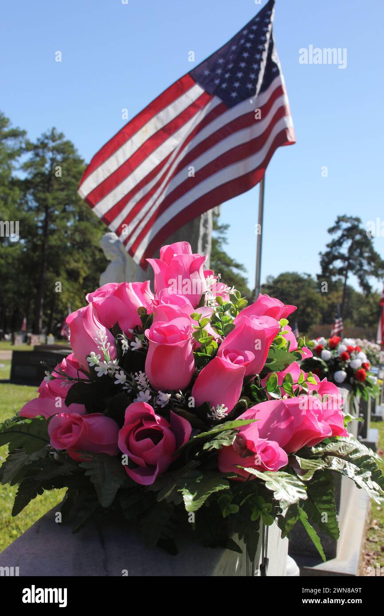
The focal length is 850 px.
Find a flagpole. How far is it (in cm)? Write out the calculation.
Location: (259, 239)
Opposite edges: (256, 298), (264, 173)
Size in the image = sqrt((264 - 256)^2 + (298 - 173)^2) = 125 px
Physical size: about 26.1 cm
Depth = focal length * physical size / size in the image = 850 * 26.1 / 125 = 177.5 cm
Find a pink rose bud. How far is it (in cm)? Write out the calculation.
Location: (84, 434)
Opposite edges: (48, 430), (118, 437)
Size in the image = sqrt((118 - 48)^2 + (437 - 430)^2) = 70 px
Physical size: about 7.4 cm
Depth = focal length * physical size / size in the image = 850 * 7.4 / 70 = 89.9 cm
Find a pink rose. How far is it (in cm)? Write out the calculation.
Location: (150, 441)
Opposite edges: (142, 485), (154, 411)
Size in the image = sqrt((154 - 142)^2 + (485 - 411)^2) = 75 px
Physical size: about 7.8 cm
Depth = focal length * physical size / size in the image = 850 * 7.8 / 75 = 88.4 cm
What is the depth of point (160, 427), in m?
0.882
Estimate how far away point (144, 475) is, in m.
0.883
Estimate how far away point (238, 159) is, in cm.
178.2
